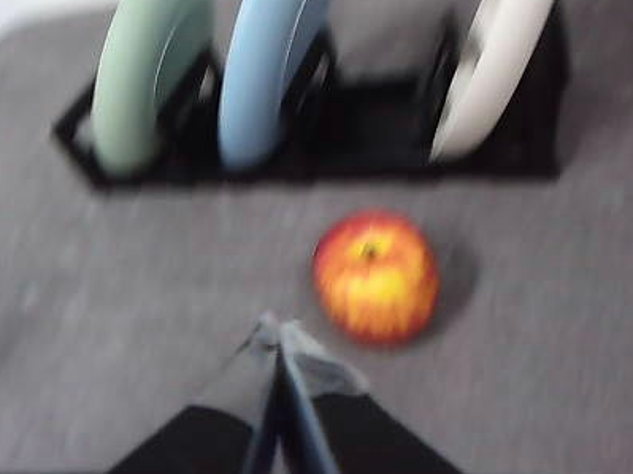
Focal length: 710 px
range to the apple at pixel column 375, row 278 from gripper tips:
25 cm.
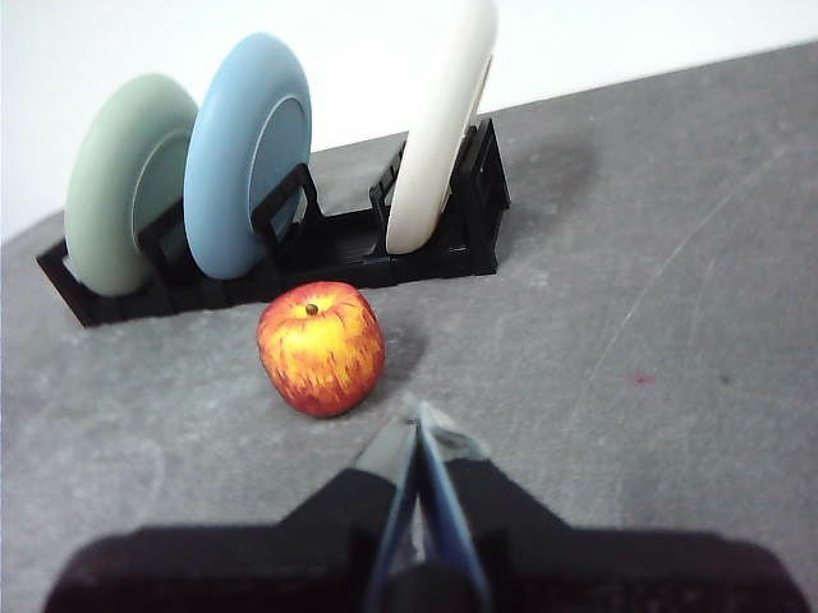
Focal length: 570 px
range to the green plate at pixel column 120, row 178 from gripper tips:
39 cm.
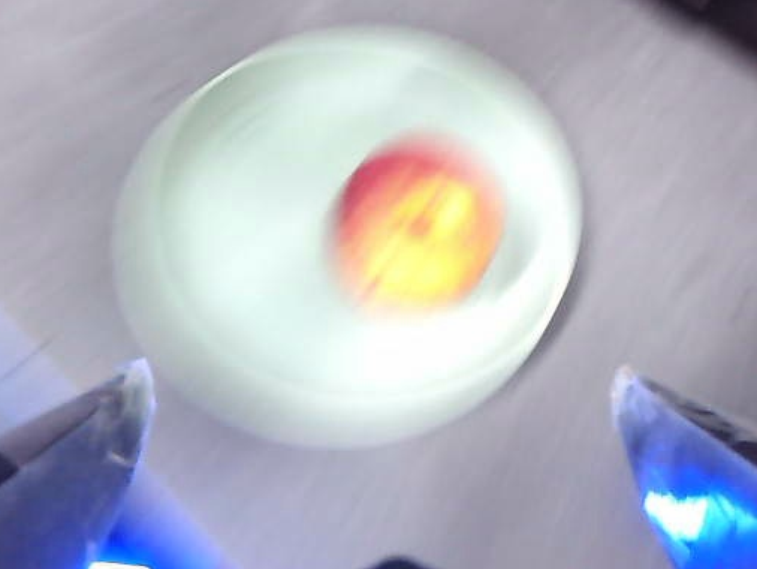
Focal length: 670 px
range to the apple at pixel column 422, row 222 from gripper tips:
13 cm.
